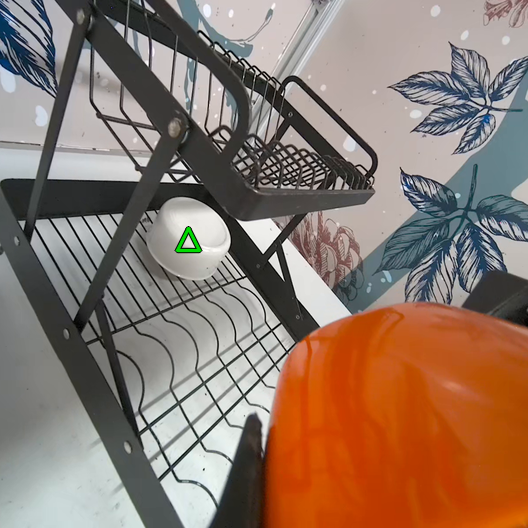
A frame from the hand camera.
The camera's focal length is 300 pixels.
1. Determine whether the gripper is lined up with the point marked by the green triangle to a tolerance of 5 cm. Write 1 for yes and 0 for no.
0
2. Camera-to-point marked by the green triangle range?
about 37.1 cm
